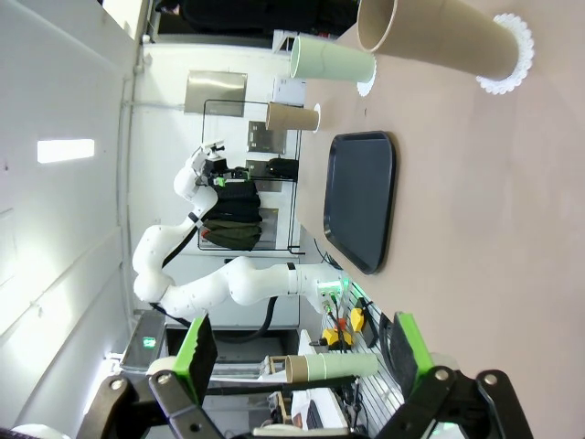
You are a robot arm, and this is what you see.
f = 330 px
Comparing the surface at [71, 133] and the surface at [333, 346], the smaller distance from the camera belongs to the surface at [333, 346].
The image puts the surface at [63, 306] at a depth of 2.20 metres.
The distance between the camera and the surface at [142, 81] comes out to 3.47 metres.
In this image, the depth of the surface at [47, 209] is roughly 2.00 metres.
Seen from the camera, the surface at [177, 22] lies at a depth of 3.30 metres.
